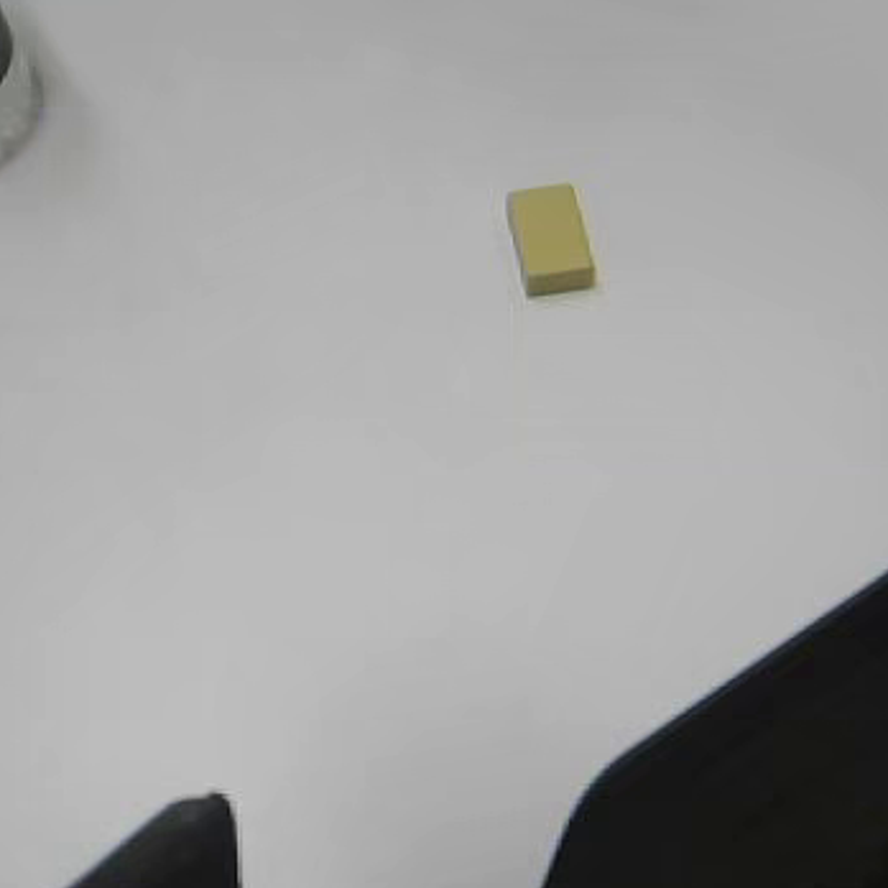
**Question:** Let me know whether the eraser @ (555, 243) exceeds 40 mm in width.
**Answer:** Nope

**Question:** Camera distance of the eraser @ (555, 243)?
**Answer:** 37.6 cm

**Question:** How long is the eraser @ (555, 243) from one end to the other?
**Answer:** 3.4 cm

